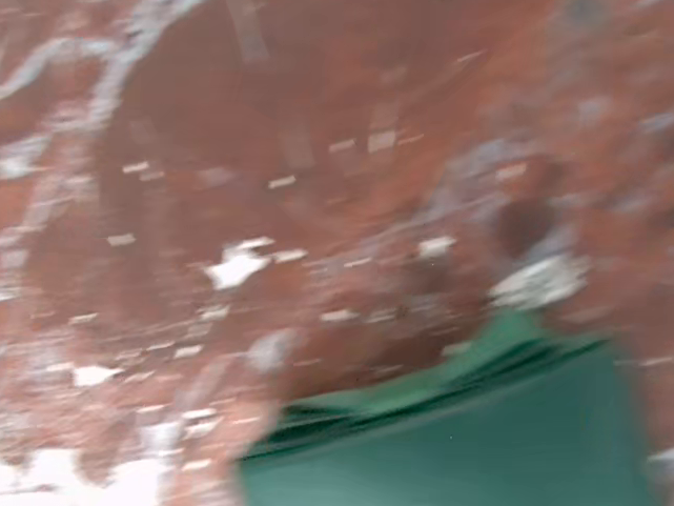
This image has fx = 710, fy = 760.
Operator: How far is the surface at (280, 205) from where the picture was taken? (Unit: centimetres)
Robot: About 19.0 centimetres.
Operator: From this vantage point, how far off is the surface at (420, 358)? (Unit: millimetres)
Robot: About 186 millimetres.
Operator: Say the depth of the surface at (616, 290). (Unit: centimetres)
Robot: About 18.4 centimetres.
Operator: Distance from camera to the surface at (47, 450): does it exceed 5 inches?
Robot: Yes.
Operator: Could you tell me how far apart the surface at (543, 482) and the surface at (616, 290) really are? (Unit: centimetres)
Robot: About 5.7 centimetres.
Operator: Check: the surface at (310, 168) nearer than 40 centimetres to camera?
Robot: Yes.
